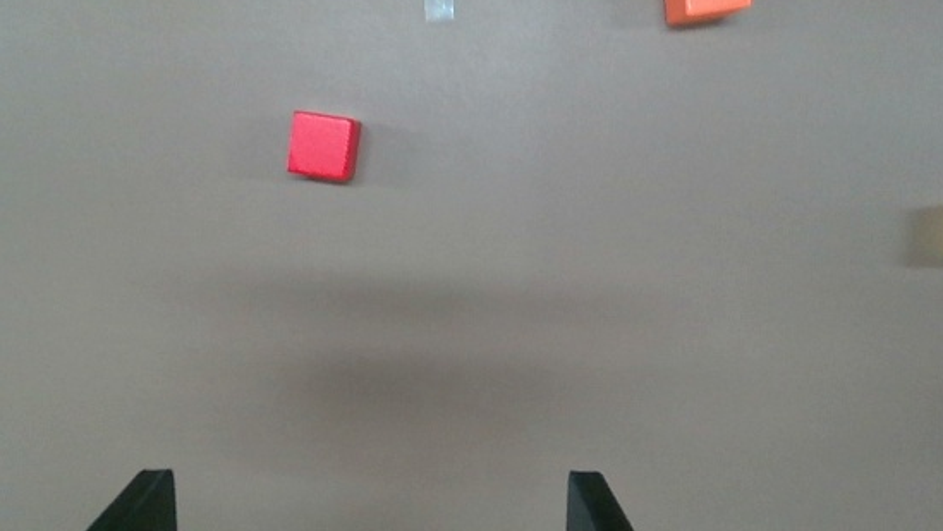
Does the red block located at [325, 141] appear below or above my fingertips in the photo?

Above.

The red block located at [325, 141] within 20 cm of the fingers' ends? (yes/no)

No.

